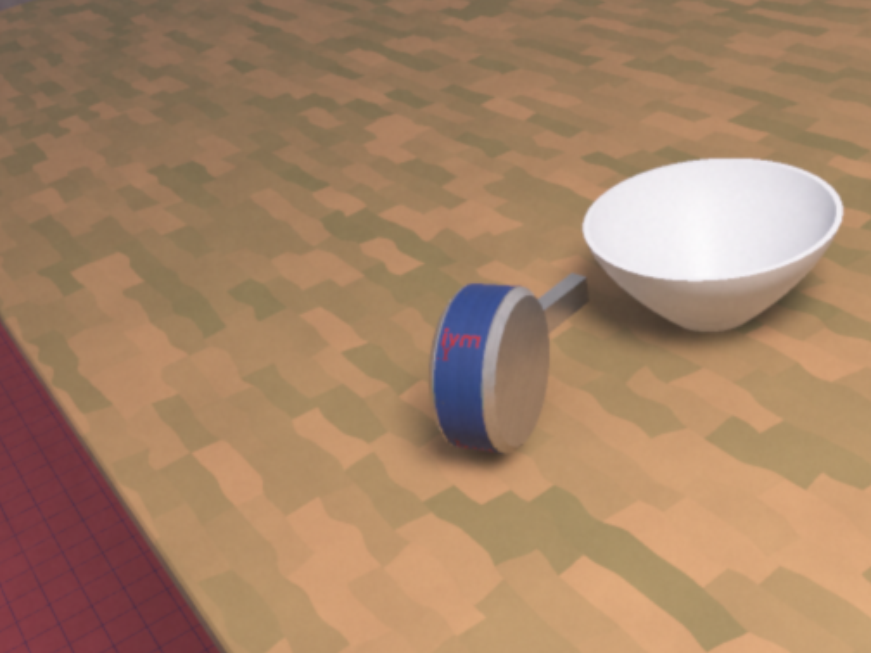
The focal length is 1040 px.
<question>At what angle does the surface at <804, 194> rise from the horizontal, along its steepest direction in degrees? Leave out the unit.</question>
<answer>66</answer>
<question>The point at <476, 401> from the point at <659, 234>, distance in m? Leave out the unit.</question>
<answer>0.211</answer>
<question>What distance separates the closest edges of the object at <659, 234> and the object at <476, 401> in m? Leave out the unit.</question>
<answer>0.047</answer>
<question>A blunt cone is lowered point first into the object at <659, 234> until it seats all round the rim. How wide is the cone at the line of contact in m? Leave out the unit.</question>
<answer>0.134</answer>
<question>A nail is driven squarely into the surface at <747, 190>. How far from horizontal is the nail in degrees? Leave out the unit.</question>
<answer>30</answer>
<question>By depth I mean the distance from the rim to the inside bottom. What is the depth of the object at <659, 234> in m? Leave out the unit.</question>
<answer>0.059</answer>
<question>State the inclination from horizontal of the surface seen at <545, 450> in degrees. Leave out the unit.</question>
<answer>0</answer>
